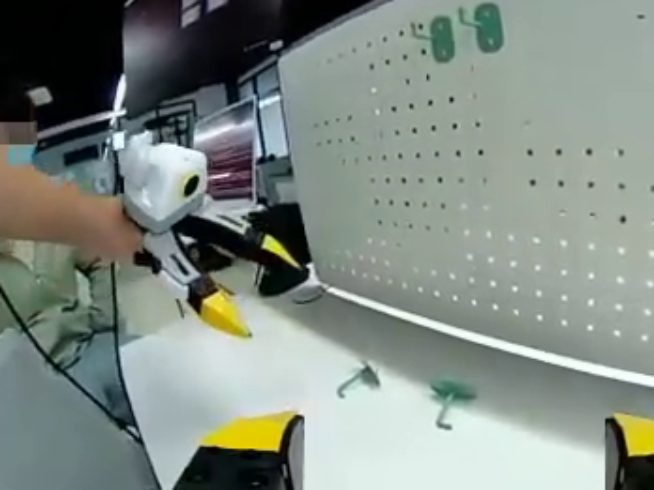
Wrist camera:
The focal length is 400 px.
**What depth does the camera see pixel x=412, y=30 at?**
I'd say 13.5in.

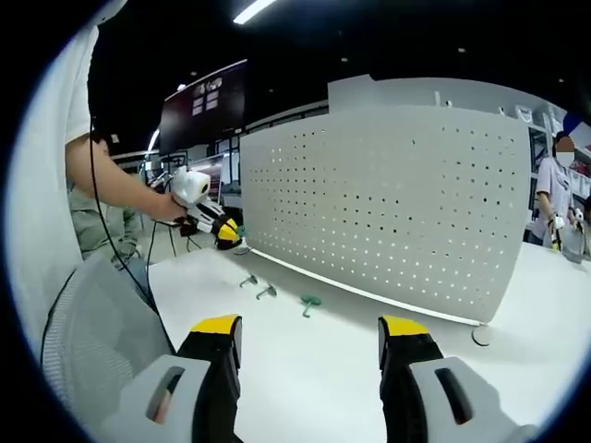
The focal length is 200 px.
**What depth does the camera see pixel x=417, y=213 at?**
I'd say 11.3in.

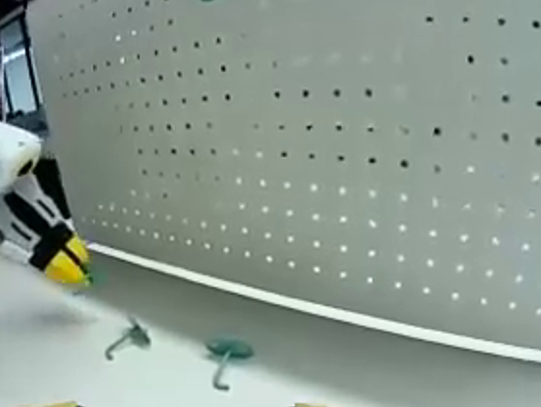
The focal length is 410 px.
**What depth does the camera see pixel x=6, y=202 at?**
I'd say 13.5in.

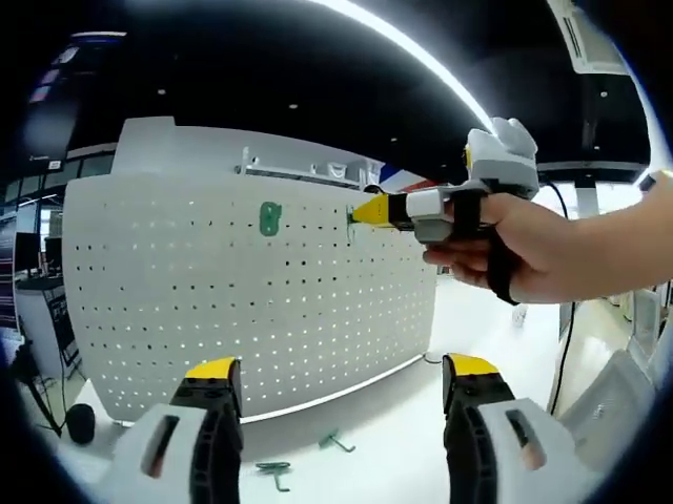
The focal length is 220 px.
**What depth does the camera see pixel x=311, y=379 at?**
I'd say 12.9in.

